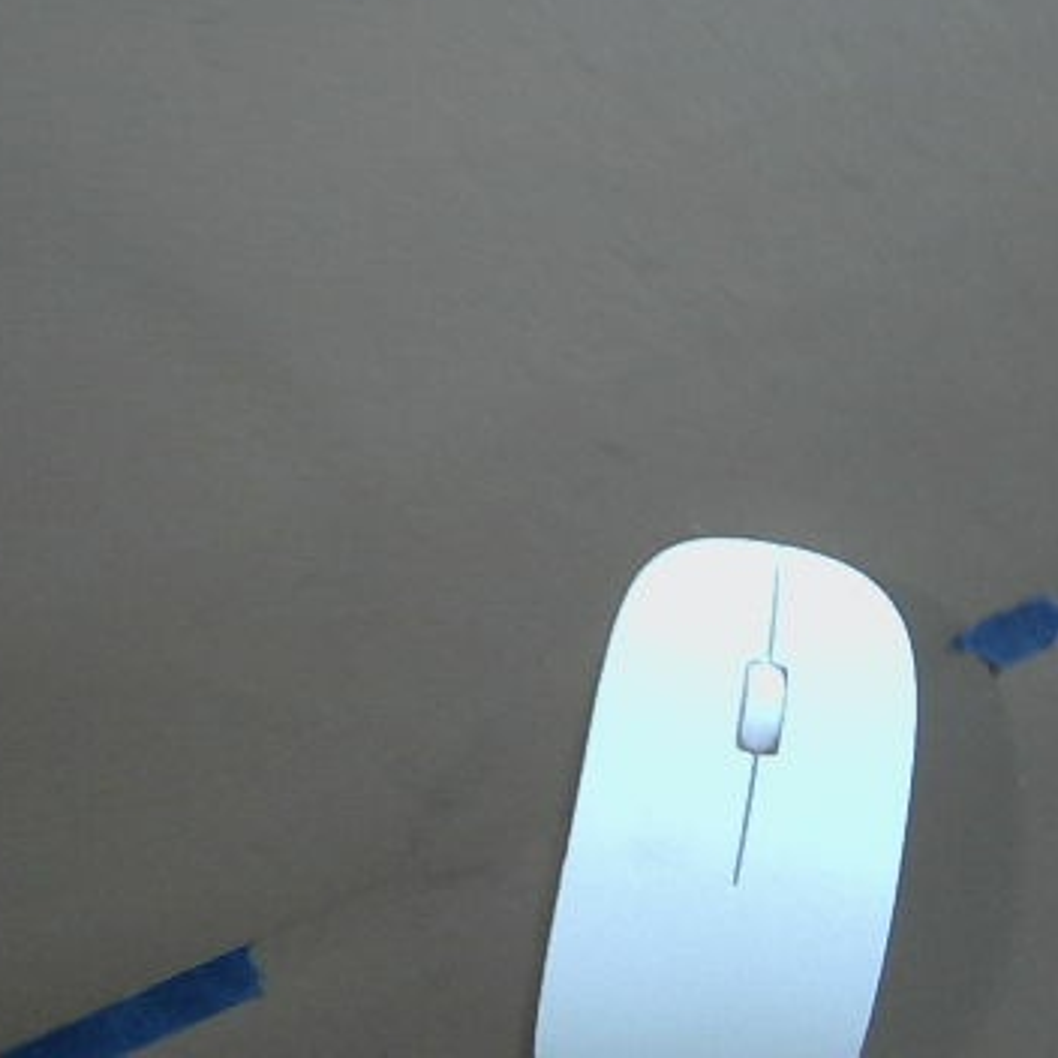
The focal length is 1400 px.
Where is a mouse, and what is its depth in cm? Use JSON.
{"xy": [728, 879], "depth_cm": 23.7}
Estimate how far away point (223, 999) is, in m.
0.260
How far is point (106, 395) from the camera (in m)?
0.260
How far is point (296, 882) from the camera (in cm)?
26.1
